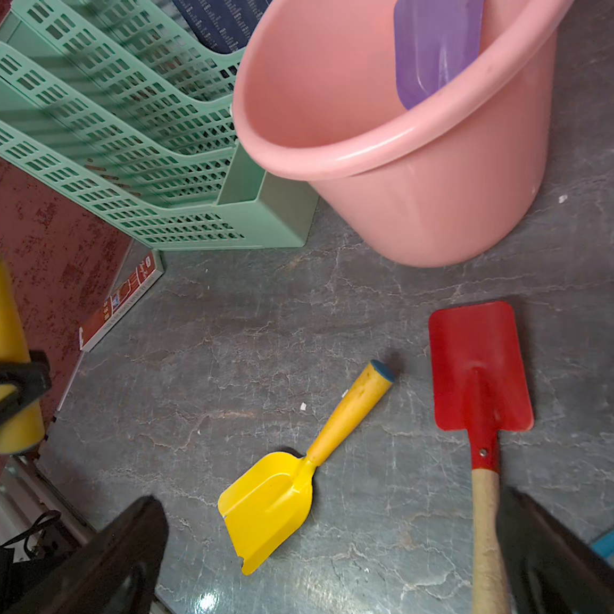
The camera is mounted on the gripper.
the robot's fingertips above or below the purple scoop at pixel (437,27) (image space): Below
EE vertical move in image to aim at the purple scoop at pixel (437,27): Up
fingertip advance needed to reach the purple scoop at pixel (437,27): 0.270 m
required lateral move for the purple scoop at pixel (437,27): Right
